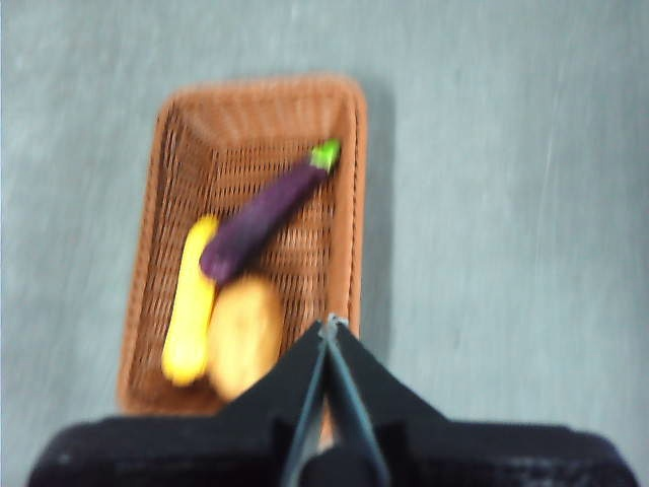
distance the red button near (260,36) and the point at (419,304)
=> I can't tell, because I don't see any red button.
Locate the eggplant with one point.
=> (266,211)
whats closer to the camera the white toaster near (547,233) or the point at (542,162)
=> I don't see a white toaster.
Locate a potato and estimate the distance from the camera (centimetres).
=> (243,336), 35.4 centimetres
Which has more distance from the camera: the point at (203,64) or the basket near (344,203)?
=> The point at (203,64), by depth.
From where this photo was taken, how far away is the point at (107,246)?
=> Looks like 47.0 centimetres.
